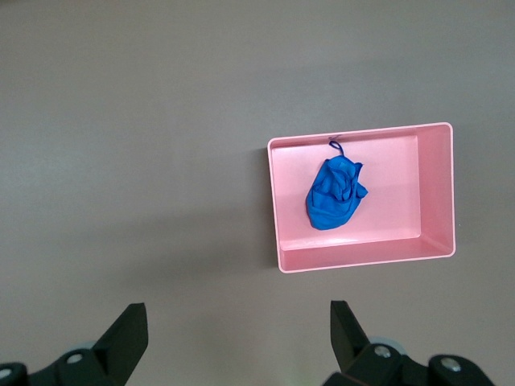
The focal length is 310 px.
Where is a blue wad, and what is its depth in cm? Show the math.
Pixel: (334, 195)
Edges: (322, 229), (351, 162)
Apparent size = √((351 − 322)² + (229 − 162)²) = 73 px
True size ≈ 14.9 cm
Distance = focal length × true size ÷ apparent size = 310 × 14.9 ÷ 73 = 63.3 cm
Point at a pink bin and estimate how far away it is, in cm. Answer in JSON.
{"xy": [438, 194], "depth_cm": 58.5}
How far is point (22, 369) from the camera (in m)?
0.10
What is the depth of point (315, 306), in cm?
67.4
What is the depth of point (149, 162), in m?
0.64
